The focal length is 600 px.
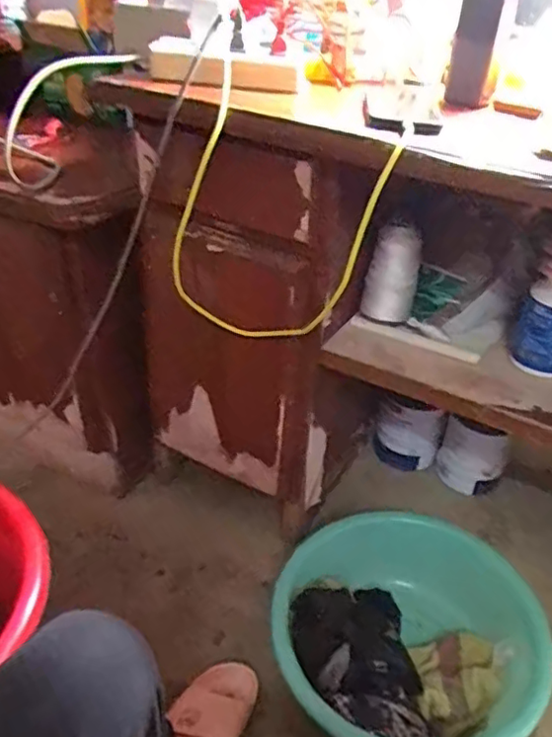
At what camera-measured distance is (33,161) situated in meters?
0.887

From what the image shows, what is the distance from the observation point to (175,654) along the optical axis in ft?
2.745

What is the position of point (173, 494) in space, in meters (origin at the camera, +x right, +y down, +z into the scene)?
(-0.186, 0.230, 1.107)

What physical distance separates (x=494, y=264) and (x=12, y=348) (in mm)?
856

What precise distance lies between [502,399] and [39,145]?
75.7cm

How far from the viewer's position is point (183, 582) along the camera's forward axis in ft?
3.207

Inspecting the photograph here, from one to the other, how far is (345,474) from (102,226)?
0.604 metres

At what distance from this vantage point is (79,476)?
1118 millimetres

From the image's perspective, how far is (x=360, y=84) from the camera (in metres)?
0.800

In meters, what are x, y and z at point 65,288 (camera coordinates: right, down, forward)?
(-0.332, -0.125, 0.978)

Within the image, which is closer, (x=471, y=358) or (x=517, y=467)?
(x=471, y=358)

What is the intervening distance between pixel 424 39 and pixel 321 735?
3.079ft

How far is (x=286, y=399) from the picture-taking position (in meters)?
0.834

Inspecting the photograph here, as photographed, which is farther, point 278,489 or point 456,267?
point 278,489

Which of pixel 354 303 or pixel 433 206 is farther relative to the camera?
pixel 354 303

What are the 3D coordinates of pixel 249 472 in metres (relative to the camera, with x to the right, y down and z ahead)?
(-0.040, 0.161, 0.928)

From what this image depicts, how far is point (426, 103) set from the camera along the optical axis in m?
0.856

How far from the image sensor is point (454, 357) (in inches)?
29.43

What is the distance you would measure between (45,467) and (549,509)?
0.928 m

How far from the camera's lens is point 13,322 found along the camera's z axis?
1078mm

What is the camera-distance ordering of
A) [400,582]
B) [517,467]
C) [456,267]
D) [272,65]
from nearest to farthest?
[272,65] < [456,267] < [400,582] < [517,467]

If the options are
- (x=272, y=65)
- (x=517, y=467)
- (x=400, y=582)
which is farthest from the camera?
(x=517, y=467)

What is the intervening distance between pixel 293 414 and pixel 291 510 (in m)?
0.176
